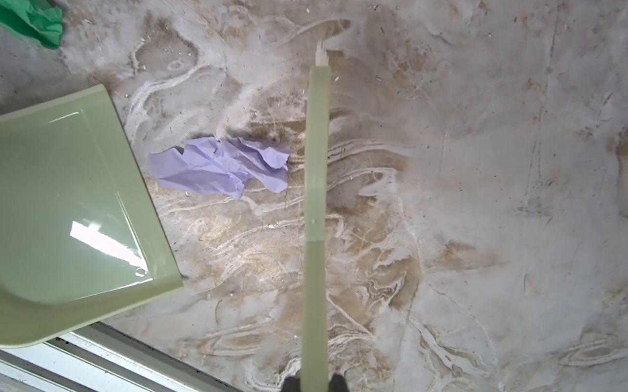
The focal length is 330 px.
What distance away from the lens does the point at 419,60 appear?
216 millimetres

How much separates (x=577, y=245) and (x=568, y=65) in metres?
0.137

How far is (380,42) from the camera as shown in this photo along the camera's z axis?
210mm

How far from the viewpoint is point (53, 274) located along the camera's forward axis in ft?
0.711

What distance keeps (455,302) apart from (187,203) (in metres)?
0.224

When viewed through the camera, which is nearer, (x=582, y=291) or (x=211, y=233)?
(x=211, y=233)

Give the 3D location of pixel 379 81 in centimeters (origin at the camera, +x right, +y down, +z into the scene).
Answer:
(4.3, -7.0, 21.7)

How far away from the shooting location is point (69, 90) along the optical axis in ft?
0.648

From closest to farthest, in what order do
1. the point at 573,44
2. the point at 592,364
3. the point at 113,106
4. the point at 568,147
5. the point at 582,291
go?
the point at 113,106
the point at 573,44
the point at 568,147
the point at 582,291
the point at 592,364

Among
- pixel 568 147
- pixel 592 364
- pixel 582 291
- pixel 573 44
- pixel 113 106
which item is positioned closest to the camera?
pixel 113 106

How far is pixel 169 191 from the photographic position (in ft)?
0.724

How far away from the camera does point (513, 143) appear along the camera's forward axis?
0.786ft

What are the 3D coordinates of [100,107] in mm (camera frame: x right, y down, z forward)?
(-130, -50, 202)

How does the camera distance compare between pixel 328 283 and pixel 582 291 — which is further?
pixel 582 291

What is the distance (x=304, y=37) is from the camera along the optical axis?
0.205 metres

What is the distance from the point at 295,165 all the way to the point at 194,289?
4.53 inches

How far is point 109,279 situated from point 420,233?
0.743 ft

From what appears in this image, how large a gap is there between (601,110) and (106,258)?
1.200 feet

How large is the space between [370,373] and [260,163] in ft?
0.653

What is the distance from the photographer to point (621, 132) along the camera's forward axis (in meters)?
0.247

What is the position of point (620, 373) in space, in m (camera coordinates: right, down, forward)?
(0.303, 0.165, 0.319)

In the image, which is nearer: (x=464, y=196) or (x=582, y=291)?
(x=464, y=196)

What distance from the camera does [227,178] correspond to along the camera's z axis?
210mm
